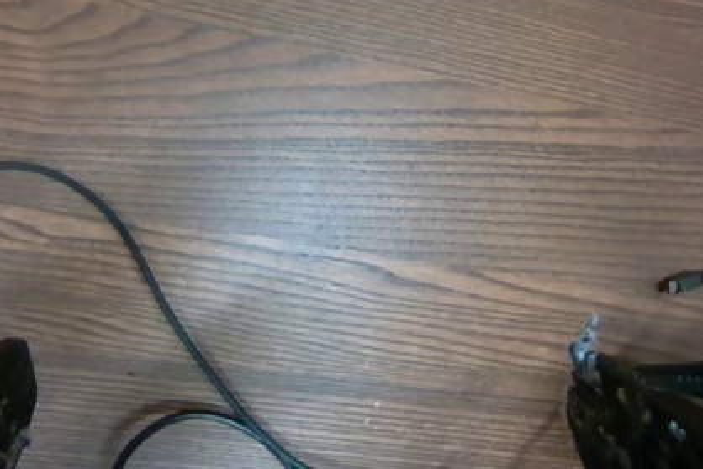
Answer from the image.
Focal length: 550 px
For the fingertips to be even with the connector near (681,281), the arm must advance 8.9in.
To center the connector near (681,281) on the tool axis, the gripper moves 9.8in right and 5.9in down.
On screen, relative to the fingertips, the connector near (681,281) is higher.
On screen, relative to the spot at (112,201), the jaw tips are lower.
